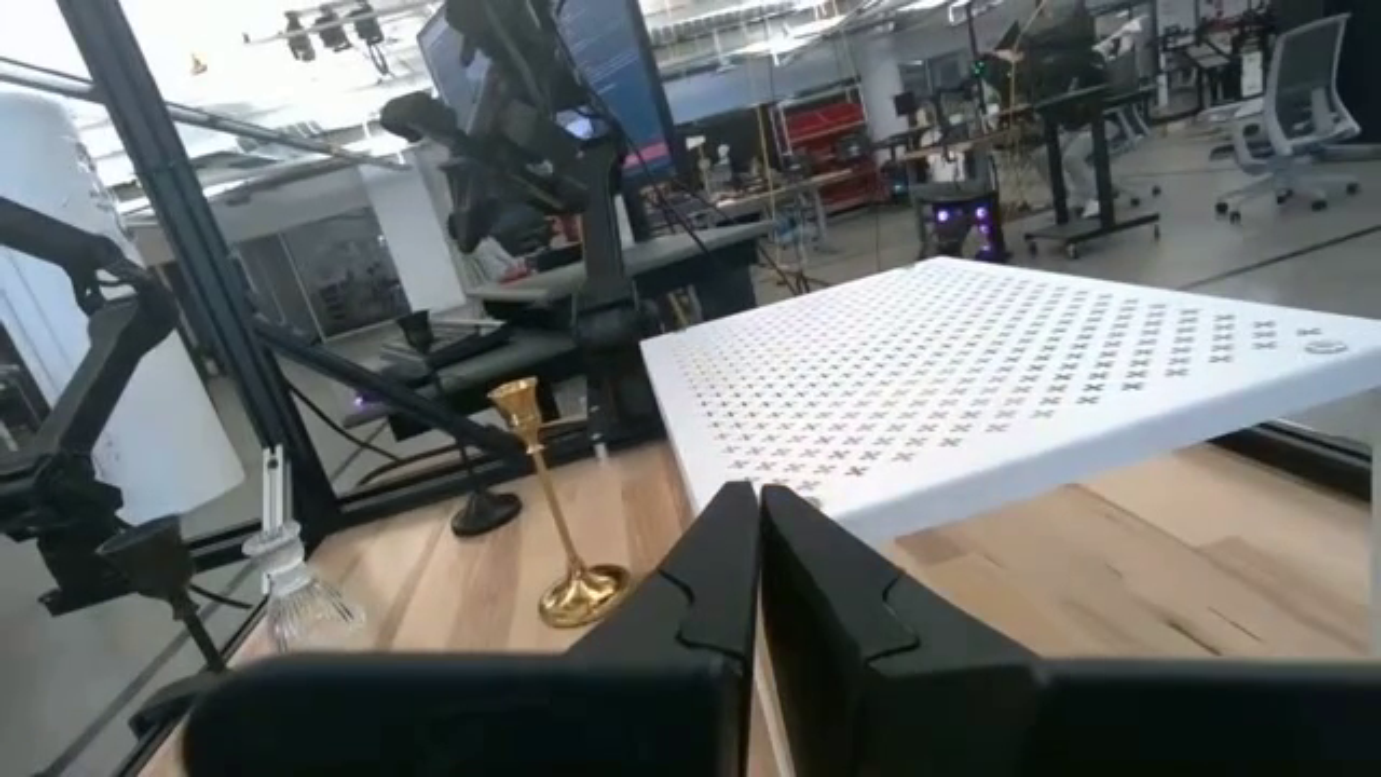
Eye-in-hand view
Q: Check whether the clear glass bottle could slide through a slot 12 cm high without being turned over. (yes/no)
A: Yes
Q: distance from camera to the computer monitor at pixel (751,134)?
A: 440.4 cm
